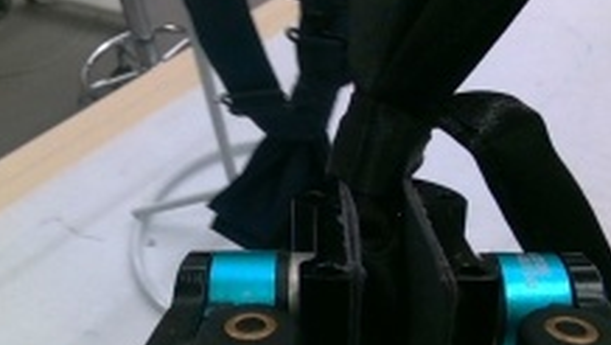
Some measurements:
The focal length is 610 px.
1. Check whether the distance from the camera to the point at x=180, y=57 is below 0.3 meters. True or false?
False.
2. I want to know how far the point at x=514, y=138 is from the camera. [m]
0.089
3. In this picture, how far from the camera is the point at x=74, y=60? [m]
1.737
